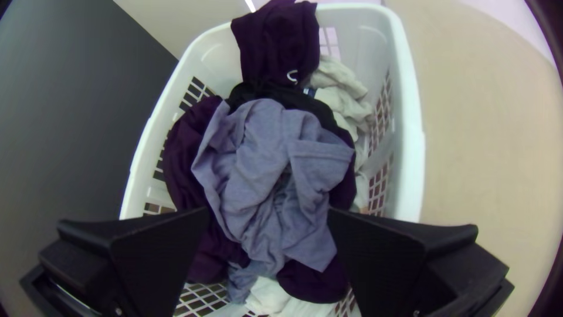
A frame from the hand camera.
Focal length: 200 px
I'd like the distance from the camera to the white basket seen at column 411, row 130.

14.7 cm.

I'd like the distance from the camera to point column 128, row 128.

72.4 cm.

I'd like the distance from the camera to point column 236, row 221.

23.9 cm.

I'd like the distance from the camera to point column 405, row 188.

13.7 cm.

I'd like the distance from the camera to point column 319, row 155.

21.7 cm.

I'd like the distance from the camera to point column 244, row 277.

29.9 cm.

